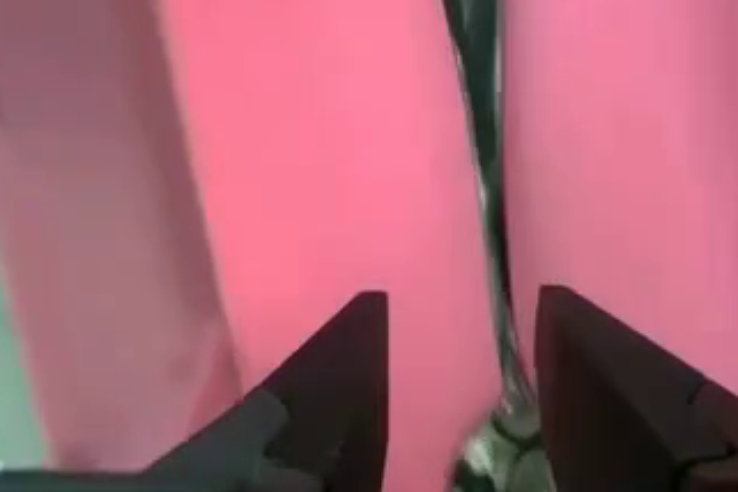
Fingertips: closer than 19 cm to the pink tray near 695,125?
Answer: yep
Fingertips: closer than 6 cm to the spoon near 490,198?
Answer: nope
